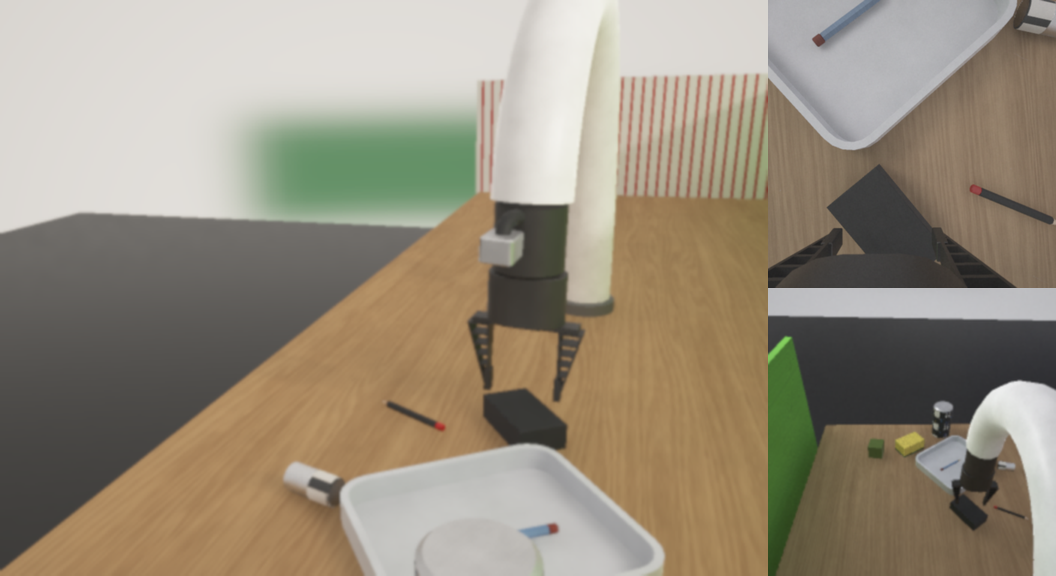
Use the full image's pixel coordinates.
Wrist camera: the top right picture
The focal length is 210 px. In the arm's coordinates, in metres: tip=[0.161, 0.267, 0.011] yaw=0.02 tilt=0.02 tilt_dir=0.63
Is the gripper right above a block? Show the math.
Block: at (882, 218)
Going straight down, the gripper lands at: (888, 227)
Error right in the image ≈ -0.005 m
Error up in the image ≈ 0.007 m
Image right, in the arm's axes = (cos(yaw), sin(yaw)) = (cos(0.02), sin(0.02)) = (1.000, 0.020)
Image up, in the arm's axes = (-sin(yaw), cos(yaw)) = (-0.020, 1.000)
Move = error right · image right + error up · image up = -0.005 · (1.000, 0.020) + 0.007 · (-0.020, 1.000) = (-0.005, 0.007) m
New position = tip + move = (0.161, 0.267) + (-0.005, 0.007) = (0.156, 0.274) m
Distance to move = √((-0.005)² + 0.007²) = 0.009 m
Lined up (within 0.02 m)? 0.009 < 0.02, so yes
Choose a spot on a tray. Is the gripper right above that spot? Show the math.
Tray: at (861, 55)
Going straight down, the gripper lands at: (888, 227)
Error right in the image ≈ -0.027 m
Error up in the image ≈ 0.147 m
Image right, in the arm's axes = (cos(yaw), sin(yaw)) = (cos(0.02), sin(0.02)) = (1.000, 0.020)
Image up, in the arm's axes = (-sin(yaw), cos(yaw)) = (-0.020, 1.000)
Move = error right · image right + error up · image up = -0.027 · (1.000, 0.020) + 0.147 · (-0.020, 1.000) = (-0.030, 0.146) m
New position = tip + move = (0.161, 0.267) + (-0.030, 0.146) = (0.131, 0.413) m
Distance to move = √((-0.030)² + 0.146²) = 0.149 m
Lined up (within 0.02 m)? 0.149 ≥ 0.02, so no
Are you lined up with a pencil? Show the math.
Pencil: at (1012, 204)
Going straight down, the gripper lands at: (888, 227)
Error right in the image ≈ 0.112 m
Error up in the image ≈ 0.011 m
Image right, in the arm's axes = (cos(yaw), sin(yaw)) = (cos(0.02), sin(0.02)) = (1.000, 0.020)
Image up, in the arm's axes = (-sin(yaw), cos(yaw)) = (-0.020, 1.000)
Move = error right · image right + error up · image up = 0.112 · (1.000, 0.020) + 0.011 · (-0.020, 1.000) = (0.112, 0.013) m
New position = tip + move = (0.161, 0.267) + (0.112, 0.013) = (0.273, 0.280) m
Distance to move = √(0.112² + 0.013²) = 0.113 m
Lined up (within 0.02 m)? 0.113 ≥ 0.02, so no
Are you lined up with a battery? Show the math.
Battery: at (1049, 18)
Going straight down, the gripper lands at: (888, 227)
Error right in the image ≈ 0.135 m
Error up in the image ≈ 0.174 m
Image right, in the arm's axes = (cos(yaw), sin(yaw)) = (cos(0.02), sin(0.02)) = (1.000, 0.020)
Image up, in the arm's axes = (-sin(yaw), cos(yaw)) = (-0.020, 1.000)
Move = error right · image right + error up · image up = 0.135 · (1.000, 0.020) + 0.174 · (-0.020, 1.000) = (0.132, 0.177) m
New position = tip + move = (0.161, 0.267) + (0.132, 0.177) = (0.293, 0.444) m
Distance to move = √(0.132² + 0.177²) = 0.221 m
Lined up (within 0.02 m)? 0.221 ≥ 0.02, so no
